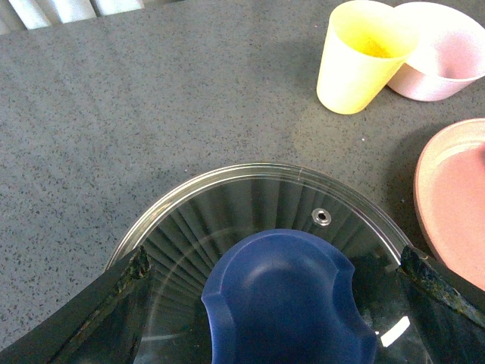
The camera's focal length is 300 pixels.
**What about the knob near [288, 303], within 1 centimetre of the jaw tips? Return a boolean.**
false

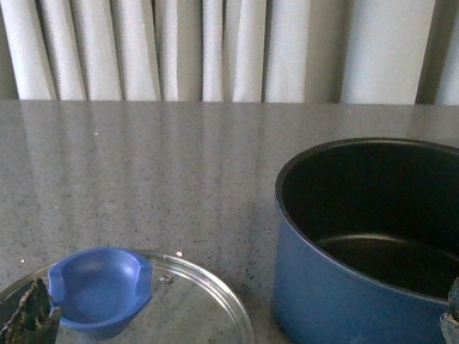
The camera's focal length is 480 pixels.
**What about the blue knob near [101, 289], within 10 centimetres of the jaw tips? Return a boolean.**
false

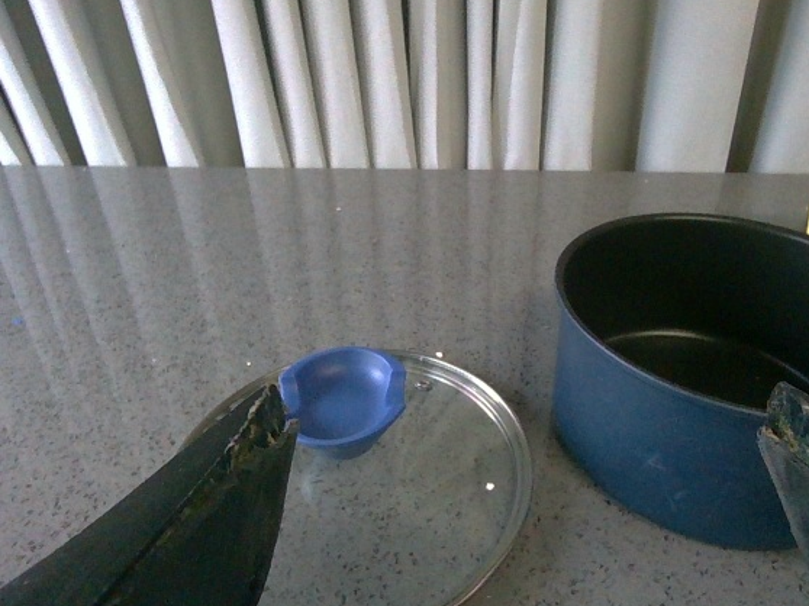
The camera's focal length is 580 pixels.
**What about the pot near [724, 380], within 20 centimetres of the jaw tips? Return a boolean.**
false

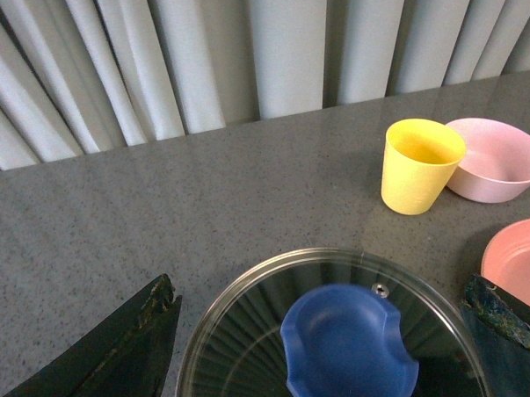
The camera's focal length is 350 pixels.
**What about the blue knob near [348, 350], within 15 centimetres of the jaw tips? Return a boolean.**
true

